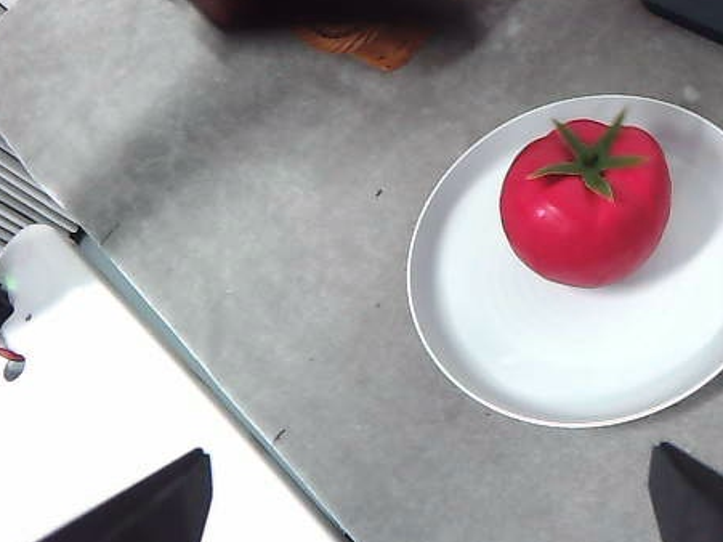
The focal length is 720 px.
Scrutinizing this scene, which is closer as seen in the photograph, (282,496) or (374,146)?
(282,496)

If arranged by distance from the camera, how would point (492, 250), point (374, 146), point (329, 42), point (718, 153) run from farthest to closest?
point (374, 146), point (329, 42), point (492, 250), point (718, 153)

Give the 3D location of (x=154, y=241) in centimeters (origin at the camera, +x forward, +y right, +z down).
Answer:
(52.3, -14.3, -2.0)

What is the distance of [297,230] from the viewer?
470mm

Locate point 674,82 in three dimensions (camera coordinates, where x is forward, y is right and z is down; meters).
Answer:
(0.394, 0.174, -0.105)

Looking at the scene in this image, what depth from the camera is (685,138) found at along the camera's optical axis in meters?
0.365

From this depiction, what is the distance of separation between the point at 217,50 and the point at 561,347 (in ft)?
1.226

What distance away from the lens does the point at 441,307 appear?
392 mm

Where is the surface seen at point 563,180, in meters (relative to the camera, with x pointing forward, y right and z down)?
(0.316, 0.090, -0.041)

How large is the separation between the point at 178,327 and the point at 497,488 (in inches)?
9.35

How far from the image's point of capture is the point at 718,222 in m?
0.346

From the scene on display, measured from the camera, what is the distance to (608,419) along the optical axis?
322 mm

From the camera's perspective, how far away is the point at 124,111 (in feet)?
1.972

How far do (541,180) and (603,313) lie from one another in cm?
8.2

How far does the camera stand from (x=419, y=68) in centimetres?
48.3

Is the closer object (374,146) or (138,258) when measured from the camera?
(374,146)

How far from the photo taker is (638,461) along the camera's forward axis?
1.053ft

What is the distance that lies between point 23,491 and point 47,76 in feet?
1.210

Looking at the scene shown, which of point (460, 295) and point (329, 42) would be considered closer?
point (460, 295)

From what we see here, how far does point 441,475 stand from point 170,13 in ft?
1.509

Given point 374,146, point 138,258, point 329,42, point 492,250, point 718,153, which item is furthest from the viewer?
point 138,258

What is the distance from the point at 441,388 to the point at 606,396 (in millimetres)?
87

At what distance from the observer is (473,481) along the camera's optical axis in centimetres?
35.1
